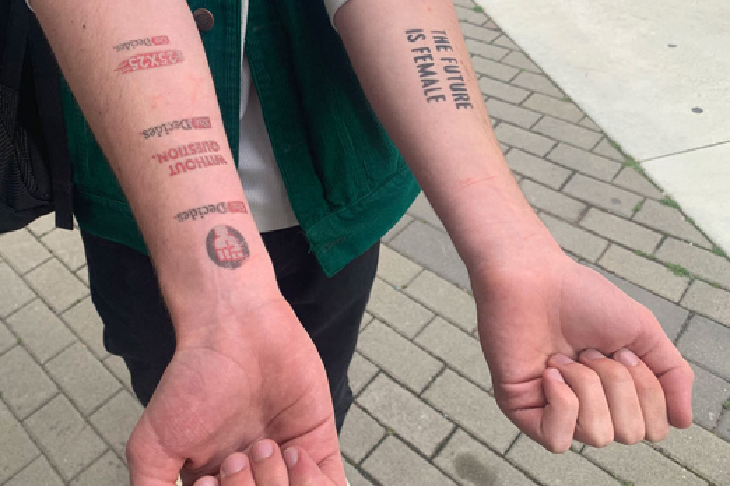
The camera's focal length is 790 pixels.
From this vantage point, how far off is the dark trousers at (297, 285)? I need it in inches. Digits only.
41.8
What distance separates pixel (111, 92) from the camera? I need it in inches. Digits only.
30.3
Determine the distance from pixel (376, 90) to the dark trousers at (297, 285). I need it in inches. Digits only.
11.8
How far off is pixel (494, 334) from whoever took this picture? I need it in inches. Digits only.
34.7
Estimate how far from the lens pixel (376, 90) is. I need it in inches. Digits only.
35.3
